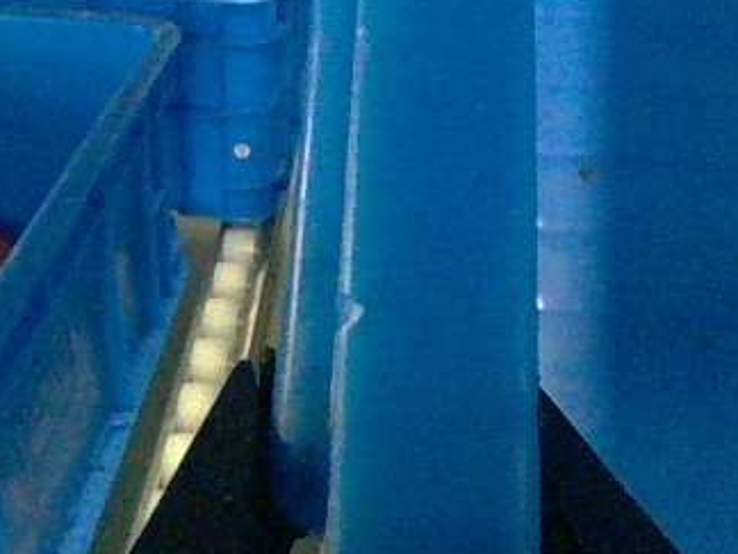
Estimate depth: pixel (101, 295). 39.1 centimetres.
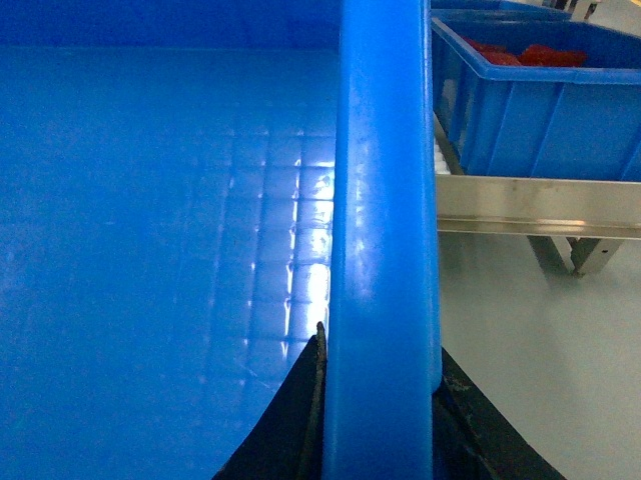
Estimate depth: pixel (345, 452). 6.1 centimetres.
